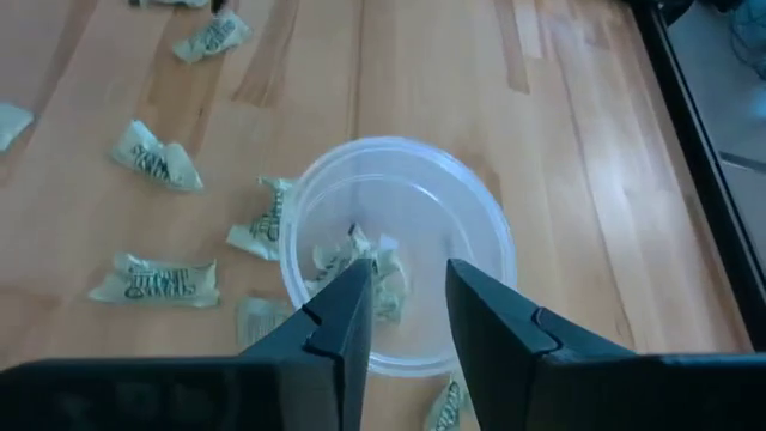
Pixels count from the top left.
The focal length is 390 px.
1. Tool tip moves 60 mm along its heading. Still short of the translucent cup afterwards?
yep
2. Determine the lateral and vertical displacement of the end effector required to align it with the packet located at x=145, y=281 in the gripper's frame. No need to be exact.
The in-plane displacement from the gripper axis to the packet located at x=145, y=281 amounts to 132 mm to the left and 47 mm down.
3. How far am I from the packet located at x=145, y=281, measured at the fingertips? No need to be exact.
The gap between the jaw tips and the packet located at x=145, y=281 is about 160 mm.
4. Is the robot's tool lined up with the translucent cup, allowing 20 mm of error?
yep
